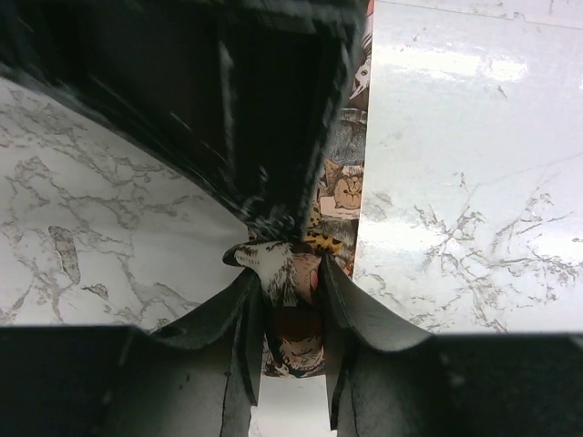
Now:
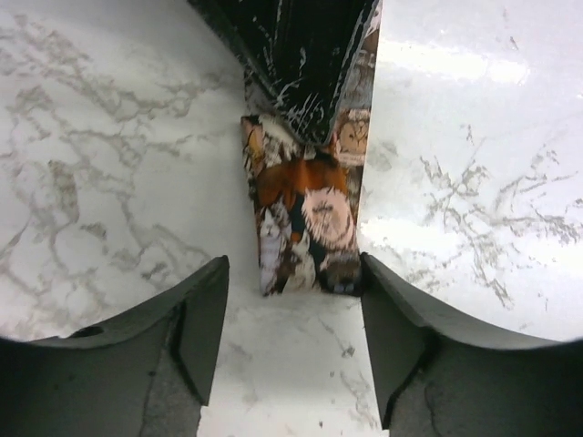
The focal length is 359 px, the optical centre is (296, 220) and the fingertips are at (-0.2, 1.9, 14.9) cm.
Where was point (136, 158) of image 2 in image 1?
[134, 220]
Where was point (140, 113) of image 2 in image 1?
[136, 177]
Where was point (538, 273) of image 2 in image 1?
[539, 311]
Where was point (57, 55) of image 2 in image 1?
[53, 126]
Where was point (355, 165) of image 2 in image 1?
[350, 219]
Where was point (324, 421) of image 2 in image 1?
out of view
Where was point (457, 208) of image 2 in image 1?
[454, 253]
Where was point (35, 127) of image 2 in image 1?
[35, 194]
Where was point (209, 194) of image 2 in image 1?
[207, 251]
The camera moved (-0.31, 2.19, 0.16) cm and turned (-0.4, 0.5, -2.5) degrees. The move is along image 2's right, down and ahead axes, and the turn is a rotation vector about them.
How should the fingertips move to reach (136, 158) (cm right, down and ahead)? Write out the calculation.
In image 1: (134, 220)
Lens distortion: small
Without the rotation = (134, 220) rotated by (0.4, -0.5, 2.5) degrees = (130, 210)
Parallax in y = 210 − 158 = 52 px
Pixels from centre = 210 − 220 = -10 px
Depth = (focal length × move down − pixels from centre × move ahead) ÷ parallax = (359 × 2.19 − (-10) × 0.16) ÷ 52 = (786.21 − (-1.6)) ÷ 52 = 787.81 ÷ 52 = 15.2 cm
Right of the camera = (x − centre x) × depth ÷ focal length = (136 − 296) × 15.2 ÷ 359 = -6.8 cm
Down from the camera = (y − centre y) × depth ÷ focal length = (158 − 220) × 15.2 ÷ 359 = -2.6 cm
Offset = (right, down, depth) − fingertips = (-6.8, -2.6, 15.2) − (-0.2, 1.9, 14.9) = (-6.6, -4.5, 0.3) cm
Would closing now pinch that exact spot? no
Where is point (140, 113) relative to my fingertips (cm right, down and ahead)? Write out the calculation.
In image 1: (136, 177)
Lens distortion: small
Without the rotation = (136, 177) rotated by (0.4, -0.5, 2.5) degrees = (134, 167)
Parallax in y = 167 − 113 = 54 px
Pixels from centre = 167 − 220 = -53 px
Depth = (focal length × move down − pixels from centre × move ahead) ÷ parallax = (359 × 2.19 − (-53) × 0.16) ÷ 54 = (786.21 − (-8.48)) ÷ 54 = 794.69 ÷ 54 = 14.7 cm
Right of the camera = (x − centre x) × depth ÷ focal length = (140 − 296) × 14.7 ÷ 359 = -6.4 cm
Down from the camera = (y − centre y) × depth ÷ focal length = (113 − 220) × 14.7 ÷ 359 = -4.4 cm
Offset = (right, down, depth) − fingertips = (-6.4, -4.4, 14.7) − (-0.2, 1.9, 14.9) = (-6.2, -6.3, -0.2) cm
Would closing now pinch that exact spot? no
